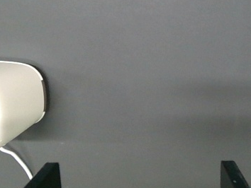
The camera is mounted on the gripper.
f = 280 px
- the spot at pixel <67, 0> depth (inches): 21.6
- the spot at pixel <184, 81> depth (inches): 21.6
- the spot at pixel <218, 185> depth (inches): 23.6
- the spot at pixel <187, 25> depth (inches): 20.3
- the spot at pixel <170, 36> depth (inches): 20.8
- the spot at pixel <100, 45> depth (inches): 22.1
